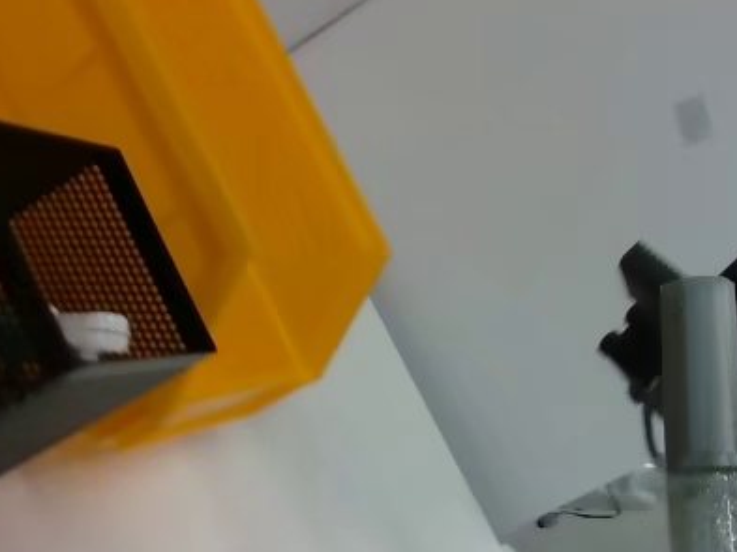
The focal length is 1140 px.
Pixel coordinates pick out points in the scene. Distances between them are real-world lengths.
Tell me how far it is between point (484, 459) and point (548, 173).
The distance of point (484, 459) from point (548, 173) is about 21.9 cm.
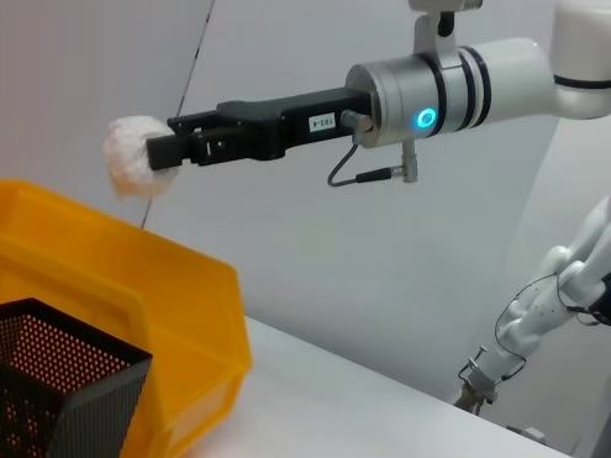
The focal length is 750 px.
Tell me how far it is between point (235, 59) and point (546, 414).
The distance of point (235, 59) from point (546, 414) is about 189.7 cm.
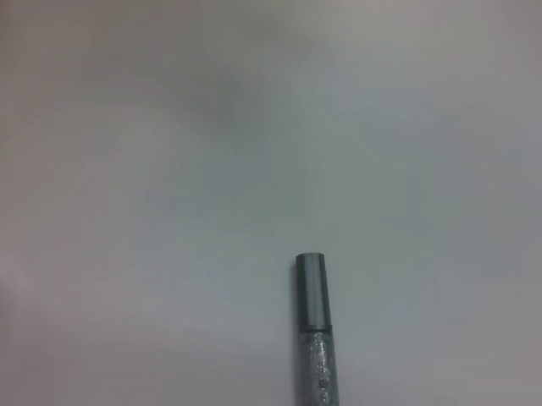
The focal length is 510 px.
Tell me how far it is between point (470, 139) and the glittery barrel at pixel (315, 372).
The distance of point (470, 139) from the glittery barrel at pixel (315, 372) is about 14.1 cm.
